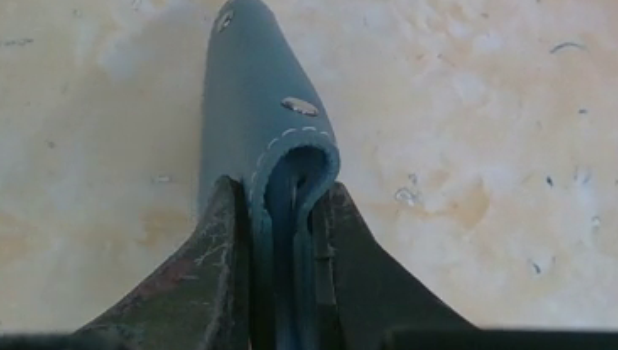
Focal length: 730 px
The real-world distance between the spot at pixel (461, 171) and the spot at pixel (191, 252) is approximately eighteen centimetres.
The estimated depth of the spot at pixel (176, 80) from the camera is twenty-four centimetres.
Of the spot at pixel (191, 252) and the spot at pixel (568, 0), the shallower in depth is the spot at pixel (191, 252).
The estimated depth of the spot at pixel (446, 51) from the camera is twenty-eight centimetres.
Measured from the camera, the spot at pixel (461, 171) is twenty-seven centimetres away.
